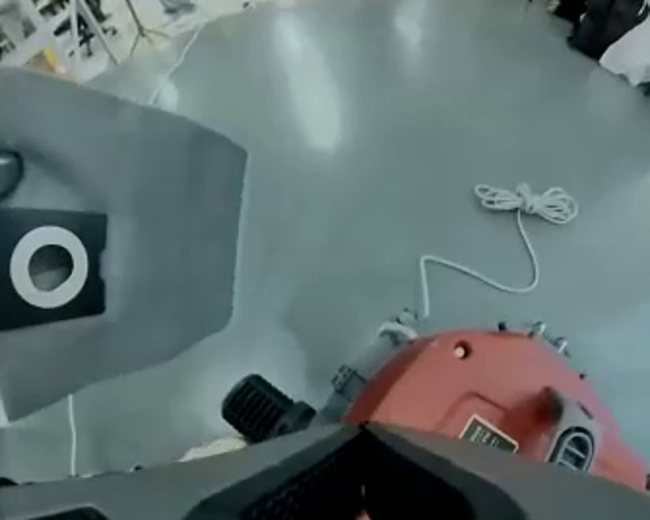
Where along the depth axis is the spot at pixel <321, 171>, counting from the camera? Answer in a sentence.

Measured from the camera, the spot at pixel <321, 171> is 80 cm away.

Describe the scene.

A red vacuum cleaner sits on a smooth grey-green floor at the lower right, with a bundled white cord lying near it. A grey bag with a white ring around its opening is on the left. Dark gripper parts fill the bottom edge, and there is some clutter in the top corners.

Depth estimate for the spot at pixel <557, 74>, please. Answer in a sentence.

The camera is separated from the spot at pixel <557, 74> by 94 cm.

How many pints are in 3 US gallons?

24 pints

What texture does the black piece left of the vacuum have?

Ridged, with parallel grooves

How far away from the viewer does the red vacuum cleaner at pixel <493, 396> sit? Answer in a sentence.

In camera coordinates, the red vacuum cleaner at pixel <493, 396> has a depth of 16 cm.

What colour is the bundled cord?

White

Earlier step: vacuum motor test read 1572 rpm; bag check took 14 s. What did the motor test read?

1572 rpm

